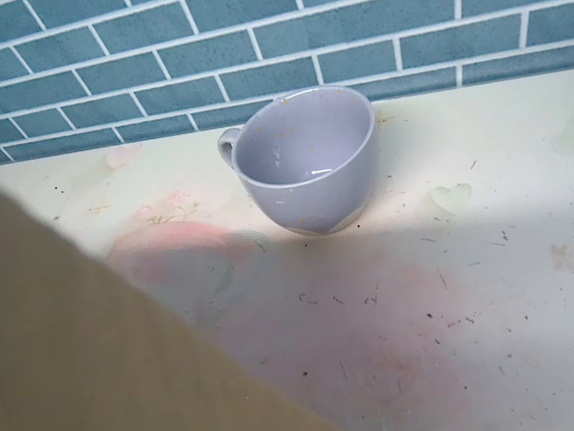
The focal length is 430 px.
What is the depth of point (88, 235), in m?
0.492
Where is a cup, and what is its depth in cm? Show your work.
Position in the image: (300, 154)
Opposite edges: (277, 99), (352, 220)
Size in pixels = sqrt((352 - 277)^2 + (220 - 99)^2) = 142 px
Real size: about 13.0 cm
Depth = focal length * real size / size in pixels = 430 * 13.0 / 142 = 39.4 cm
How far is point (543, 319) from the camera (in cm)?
28.5
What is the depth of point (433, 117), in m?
0.443
